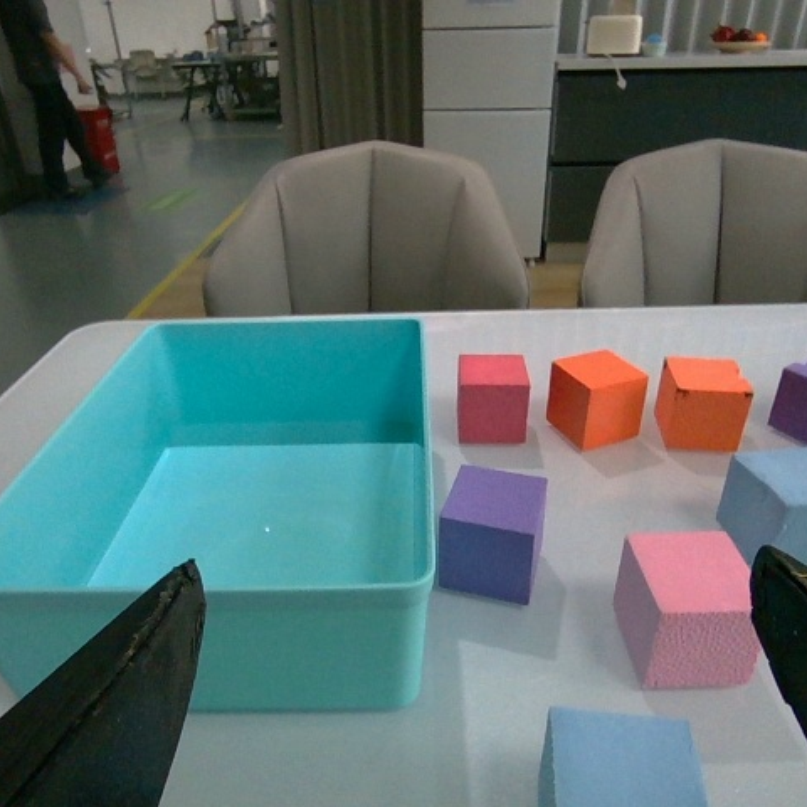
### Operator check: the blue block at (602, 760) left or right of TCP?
right

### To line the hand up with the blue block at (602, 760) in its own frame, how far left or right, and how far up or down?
Shift 7 cm to the right and 19 cm down.

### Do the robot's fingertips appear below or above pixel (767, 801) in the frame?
In the frame, the robot's fingertips are above pixel (767, 801).

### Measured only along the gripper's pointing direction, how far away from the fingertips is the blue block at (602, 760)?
That'd be 9 cm.

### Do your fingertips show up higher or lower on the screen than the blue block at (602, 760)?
The fingertips are higher in the frame.

